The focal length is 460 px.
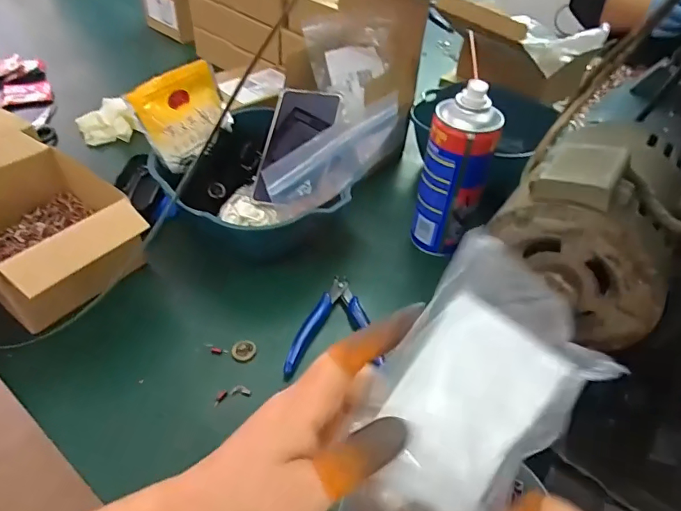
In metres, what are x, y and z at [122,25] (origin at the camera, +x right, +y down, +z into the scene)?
(-0.652, -0.689, 1.388)

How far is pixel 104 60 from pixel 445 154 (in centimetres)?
143.2

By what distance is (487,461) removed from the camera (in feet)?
0.81

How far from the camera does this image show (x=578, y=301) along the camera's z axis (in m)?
0.33

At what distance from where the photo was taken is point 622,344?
1.101 ft

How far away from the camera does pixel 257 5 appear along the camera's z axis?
2.317 feet

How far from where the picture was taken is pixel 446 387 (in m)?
0.24

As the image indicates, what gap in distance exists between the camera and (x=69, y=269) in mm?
357

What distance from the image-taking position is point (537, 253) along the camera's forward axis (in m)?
0.34

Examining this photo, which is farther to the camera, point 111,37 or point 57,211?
point 111,37

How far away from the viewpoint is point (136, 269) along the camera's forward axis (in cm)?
47.3

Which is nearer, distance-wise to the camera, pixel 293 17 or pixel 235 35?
pixel 293 17

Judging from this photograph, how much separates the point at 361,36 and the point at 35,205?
1.386ft

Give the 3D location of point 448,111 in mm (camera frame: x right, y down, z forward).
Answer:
(103, -137, 440)

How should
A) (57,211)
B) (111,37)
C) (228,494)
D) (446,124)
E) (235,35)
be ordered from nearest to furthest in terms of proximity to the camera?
(228,494), (446,124), (57,211), (235,35), (111,37)

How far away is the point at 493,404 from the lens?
0.792 feet

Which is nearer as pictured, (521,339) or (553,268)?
(521,339)

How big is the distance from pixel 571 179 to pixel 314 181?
231mm

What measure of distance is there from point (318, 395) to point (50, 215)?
0.41 m

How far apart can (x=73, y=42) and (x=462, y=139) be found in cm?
152.2

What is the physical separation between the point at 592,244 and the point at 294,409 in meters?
0.22

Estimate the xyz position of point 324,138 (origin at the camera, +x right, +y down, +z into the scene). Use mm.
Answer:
(-15, -107, 426)

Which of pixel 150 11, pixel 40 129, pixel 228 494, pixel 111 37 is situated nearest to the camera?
pixel 228 494
